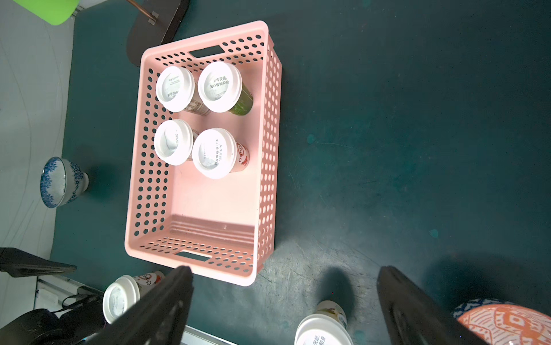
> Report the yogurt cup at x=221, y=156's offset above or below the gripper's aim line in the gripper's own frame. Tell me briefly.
It's 1.0 inches down in the gripper's frame.
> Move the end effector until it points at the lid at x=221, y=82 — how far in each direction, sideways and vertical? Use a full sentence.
Pointing the fingers straight at the lid at x=221, y=82 calls for a shift of 3.9 inches left and 2.6 inches up.
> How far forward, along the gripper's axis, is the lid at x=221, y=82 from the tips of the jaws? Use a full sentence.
Counting only the direction the gripper points, the lid at x=221, y=82 is ahead of the jaw tips by 10.6 inches.
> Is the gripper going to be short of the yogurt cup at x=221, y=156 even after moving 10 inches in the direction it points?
No
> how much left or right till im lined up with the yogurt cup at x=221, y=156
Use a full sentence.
To be in line with the yogurt cup at x=221, y=156, the fingertips should slide 3.7 inches left.
